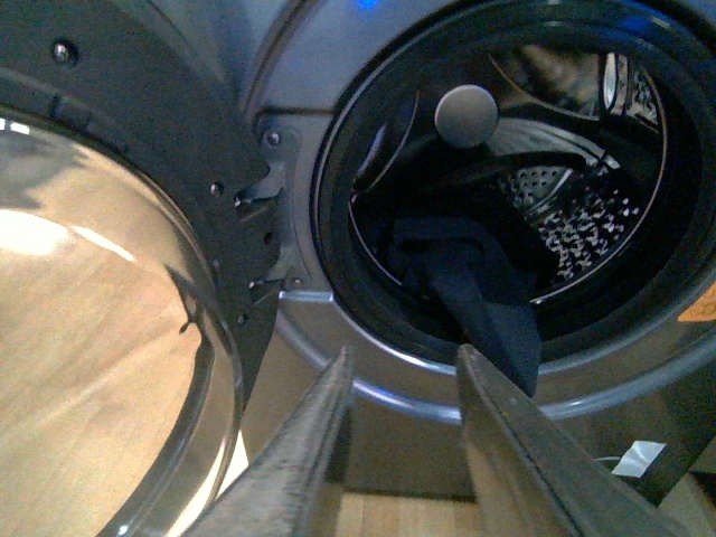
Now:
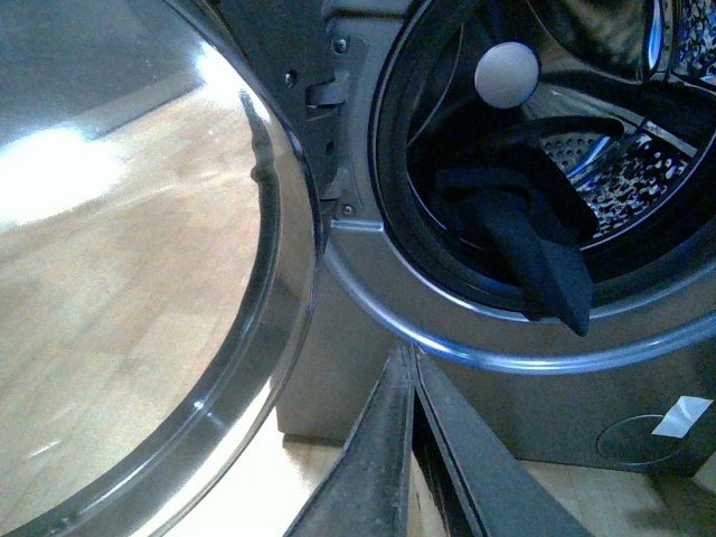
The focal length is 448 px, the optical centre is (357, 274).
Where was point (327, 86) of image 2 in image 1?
[261, 180]
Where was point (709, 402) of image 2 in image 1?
[662, 445]
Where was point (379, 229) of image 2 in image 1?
[329, 299]
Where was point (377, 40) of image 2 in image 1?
[309, 133]
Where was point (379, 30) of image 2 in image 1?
[310, 125]
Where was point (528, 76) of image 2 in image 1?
[486, 119]
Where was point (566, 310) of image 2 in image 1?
[515, 371]
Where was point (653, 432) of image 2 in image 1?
[613, 472]
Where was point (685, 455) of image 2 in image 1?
[648, 490]
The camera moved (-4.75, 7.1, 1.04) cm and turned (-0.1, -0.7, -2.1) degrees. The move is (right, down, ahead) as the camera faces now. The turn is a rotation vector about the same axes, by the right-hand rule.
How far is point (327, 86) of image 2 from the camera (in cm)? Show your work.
In image 1: (261, 180)
Lens distortion: small
With the camera's turn undone = (261, 180) rotated by (0.1, 0.7, 2.1) degrees = (270, 176)
Disparity in y = 176 − 86 = 90 px
Pixels from centre = 176 − 274 = -98 px
Depth = (focal length × move down − pixels from centre × move ahead) ÷ disparity = (448 × 7.1 − (-98) × 1.04) ÷ 90 = (3180.8 − (-101.92)) ÷ 90 = 3282.72 ÷ 90 = 36.5 cm
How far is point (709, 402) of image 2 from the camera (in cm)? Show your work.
In image 1: (662, 445)
Lens distortion: small
With the camera's turn undone = (662, 445) rotated by (0.1, 0.7, 2.1) degrees = (663, 457)
Disparity in y = 457 − 402 = 55 px
Pixels from centre = 457 − 274 = 183 px
Depth = (focal length × move down − pixels from centre × move ahead) ÷ disparity = (448 × 7.1 − 183 × 1.04) ÷ 55 = (3180.8 − 190.32) ÷ 55 = 2990.48 ÷ 55 = 54.4 cm
